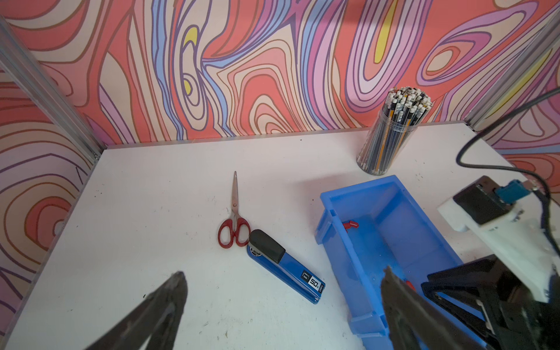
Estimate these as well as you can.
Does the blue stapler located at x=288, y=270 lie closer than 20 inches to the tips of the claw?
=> yes
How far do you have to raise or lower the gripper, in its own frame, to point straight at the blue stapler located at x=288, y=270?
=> down by 7.3 inches
